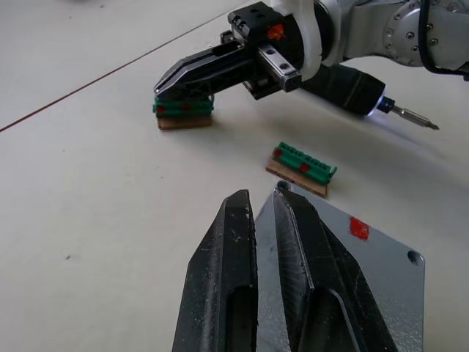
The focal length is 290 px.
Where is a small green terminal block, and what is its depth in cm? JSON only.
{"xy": [286, 154], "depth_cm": 22.1}
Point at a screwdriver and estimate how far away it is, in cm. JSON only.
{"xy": [352, 89], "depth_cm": 28.5}
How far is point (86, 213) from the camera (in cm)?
17.0
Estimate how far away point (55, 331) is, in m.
0.129
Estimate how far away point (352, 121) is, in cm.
29.8
